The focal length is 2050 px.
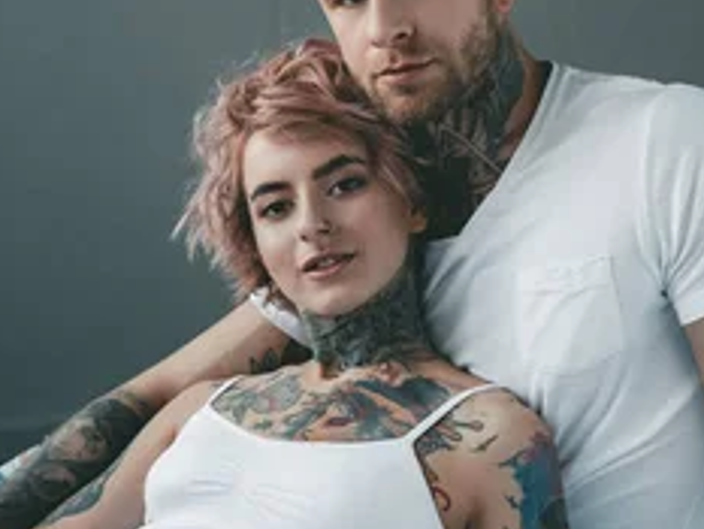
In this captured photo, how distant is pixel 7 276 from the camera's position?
4136 millimetres

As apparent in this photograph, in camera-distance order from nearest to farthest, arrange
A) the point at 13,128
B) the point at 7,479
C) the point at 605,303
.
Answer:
the point at 605,303
the point at 7,479
the point at 13,128

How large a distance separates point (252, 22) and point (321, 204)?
2254mm

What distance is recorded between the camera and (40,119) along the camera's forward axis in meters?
4.09

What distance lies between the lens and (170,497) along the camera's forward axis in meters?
2.02

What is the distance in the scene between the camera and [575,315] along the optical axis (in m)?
1.92

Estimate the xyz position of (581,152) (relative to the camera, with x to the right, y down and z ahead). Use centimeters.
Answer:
(22, -11, 197)

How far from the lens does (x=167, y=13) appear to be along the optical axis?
13.6 ft

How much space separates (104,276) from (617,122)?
235 cm

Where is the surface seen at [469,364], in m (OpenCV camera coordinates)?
(0.11, 0.10, 2.01)

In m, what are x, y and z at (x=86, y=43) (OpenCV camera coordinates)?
(-0.53, -0.44, 4.10)

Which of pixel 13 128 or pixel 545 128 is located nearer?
pixel 545 128

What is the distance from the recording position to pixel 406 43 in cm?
199

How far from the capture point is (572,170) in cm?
197

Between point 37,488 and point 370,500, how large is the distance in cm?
52

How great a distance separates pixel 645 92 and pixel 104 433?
72cm

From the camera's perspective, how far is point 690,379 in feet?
6.42

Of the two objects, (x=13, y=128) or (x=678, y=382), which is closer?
(x=678, y=382)

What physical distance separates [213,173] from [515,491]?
475 mm

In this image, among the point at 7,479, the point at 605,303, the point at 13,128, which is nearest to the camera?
the point at 605,303

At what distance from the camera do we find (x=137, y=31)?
13.5ft

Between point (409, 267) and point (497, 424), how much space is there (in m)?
0.22

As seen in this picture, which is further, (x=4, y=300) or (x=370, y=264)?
(x=4, y=300)
